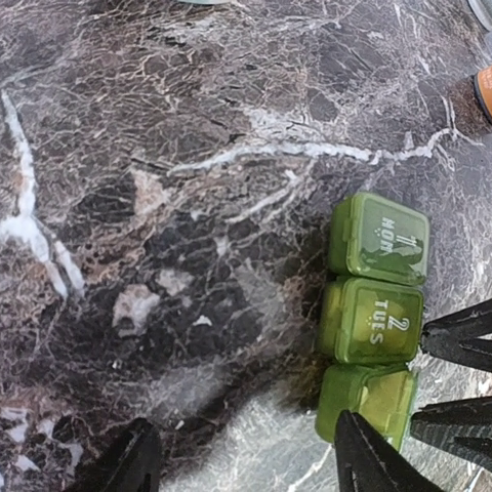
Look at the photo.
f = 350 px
For alignment with the green pill box at (379, 236), how much vertical motion in the tool frame does the gripper need, in mm?
Up: 45 mm.

In the direction the gripper is pointing, how far off is the green pill box at (379, 236), in mm?
41 mm.

Side of the green pill box at (379, 236) with respect to the end effector: left or right?
Right.

